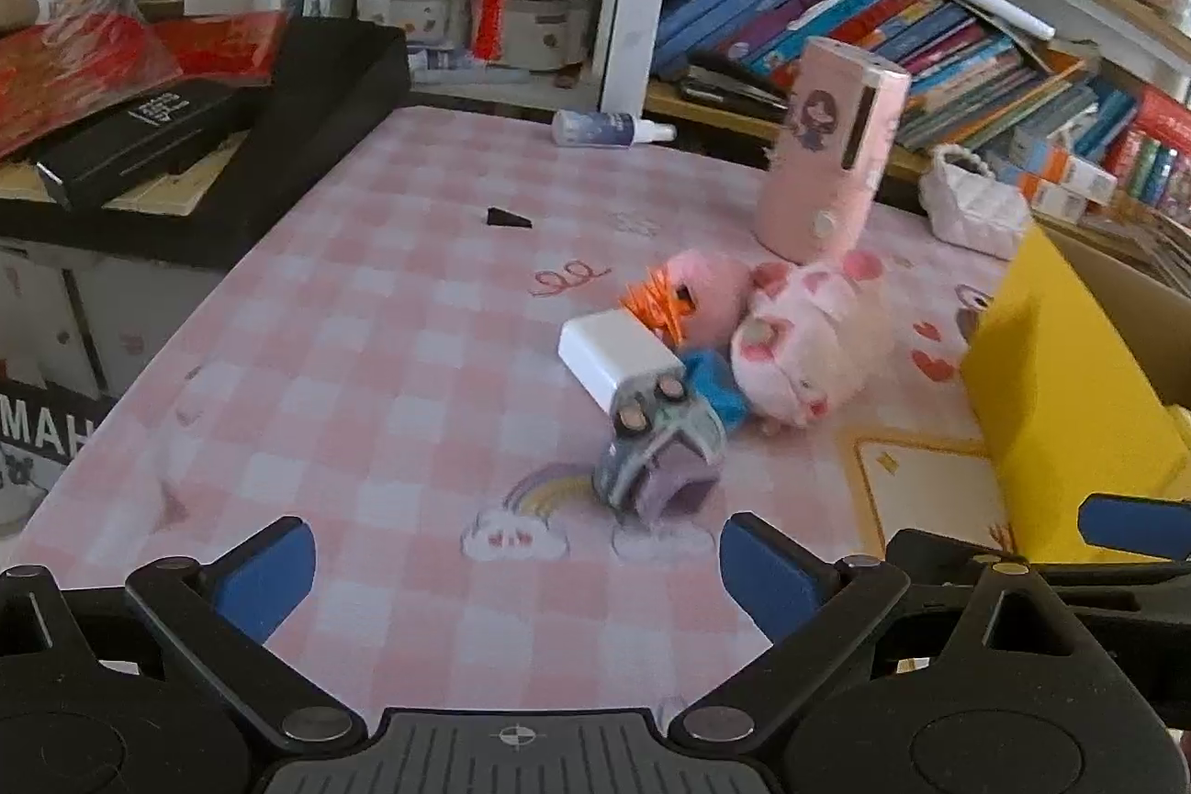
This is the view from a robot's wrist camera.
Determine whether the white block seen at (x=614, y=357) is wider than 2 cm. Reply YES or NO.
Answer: YES.
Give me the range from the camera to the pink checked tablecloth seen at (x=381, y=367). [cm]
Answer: It's 34.4 cm away.
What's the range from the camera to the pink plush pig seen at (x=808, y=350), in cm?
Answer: I'd say 30.9 cm.
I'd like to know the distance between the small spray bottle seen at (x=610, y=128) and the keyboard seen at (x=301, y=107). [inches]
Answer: Straight line: 10.9 in.
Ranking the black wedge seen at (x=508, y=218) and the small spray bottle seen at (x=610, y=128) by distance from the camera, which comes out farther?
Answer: That would be the small spray bottle.
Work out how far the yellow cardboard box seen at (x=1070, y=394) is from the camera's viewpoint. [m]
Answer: I'd say 0.272 m.
